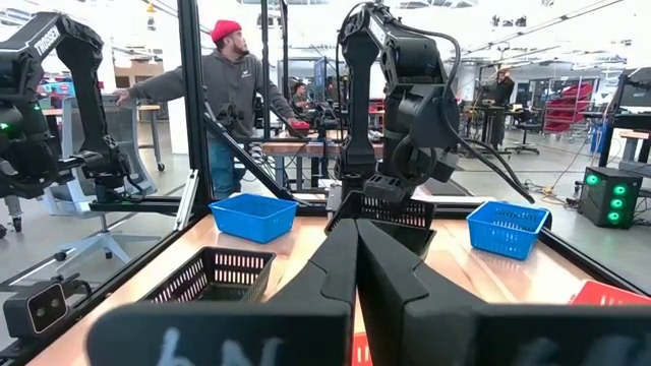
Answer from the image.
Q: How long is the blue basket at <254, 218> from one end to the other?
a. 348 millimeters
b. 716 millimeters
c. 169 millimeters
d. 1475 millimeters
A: c. 169 millimeters
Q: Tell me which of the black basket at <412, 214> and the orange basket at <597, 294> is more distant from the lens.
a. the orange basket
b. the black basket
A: b. the black basket
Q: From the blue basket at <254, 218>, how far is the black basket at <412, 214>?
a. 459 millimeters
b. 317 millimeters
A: b. 317 millimeters
